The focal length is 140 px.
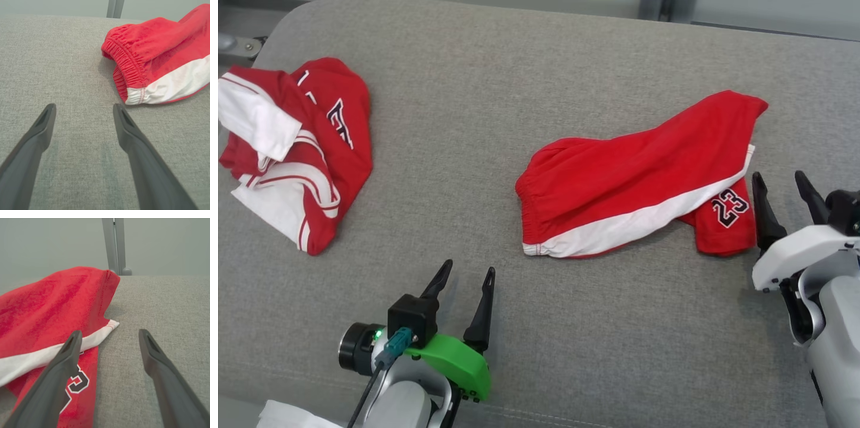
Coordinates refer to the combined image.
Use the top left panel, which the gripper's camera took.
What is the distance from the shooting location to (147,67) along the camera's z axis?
6.01 inches

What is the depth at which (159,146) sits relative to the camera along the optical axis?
149 millimetres

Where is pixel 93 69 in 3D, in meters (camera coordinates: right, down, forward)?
(-0.016, -0.049, 0.196)

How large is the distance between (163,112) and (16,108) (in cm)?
16.3

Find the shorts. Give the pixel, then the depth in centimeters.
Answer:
(173, 55), 18.1 centimeters

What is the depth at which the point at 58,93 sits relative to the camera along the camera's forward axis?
0.161 meters

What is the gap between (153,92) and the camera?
0.159m

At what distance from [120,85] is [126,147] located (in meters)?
0.100

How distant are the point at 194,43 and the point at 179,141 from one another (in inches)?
5.17

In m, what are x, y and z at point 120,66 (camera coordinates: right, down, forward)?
(0.016, -0.041, 0.155)

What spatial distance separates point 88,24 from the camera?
298 millimetres

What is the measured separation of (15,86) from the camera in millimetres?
155

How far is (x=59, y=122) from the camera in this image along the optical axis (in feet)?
0.461

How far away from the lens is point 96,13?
62.8 centimetres

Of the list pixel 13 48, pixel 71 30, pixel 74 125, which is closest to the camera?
pixel 74 125

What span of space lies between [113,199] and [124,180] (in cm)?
1.8

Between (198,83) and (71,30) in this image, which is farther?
(71,30)

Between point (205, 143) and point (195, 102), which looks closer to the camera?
point (205, 143)
